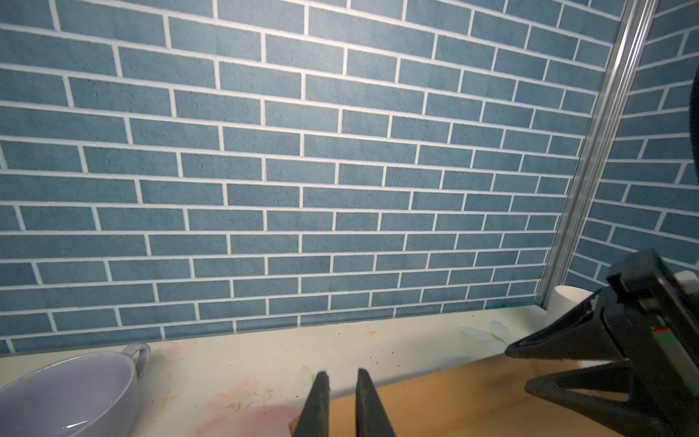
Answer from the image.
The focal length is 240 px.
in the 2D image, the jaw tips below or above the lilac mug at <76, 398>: Above.
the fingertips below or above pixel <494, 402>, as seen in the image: Above.
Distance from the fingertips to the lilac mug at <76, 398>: 38 cm.
